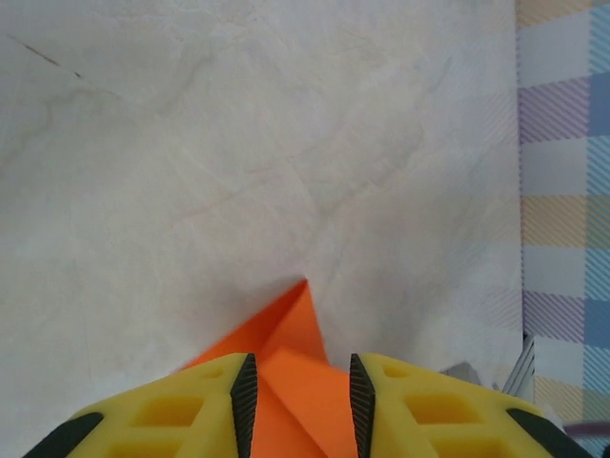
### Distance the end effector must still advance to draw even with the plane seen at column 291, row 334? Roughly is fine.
I'd say 10 centimeters.

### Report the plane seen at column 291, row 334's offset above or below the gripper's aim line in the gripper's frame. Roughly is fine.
Go 7 centimeters down.

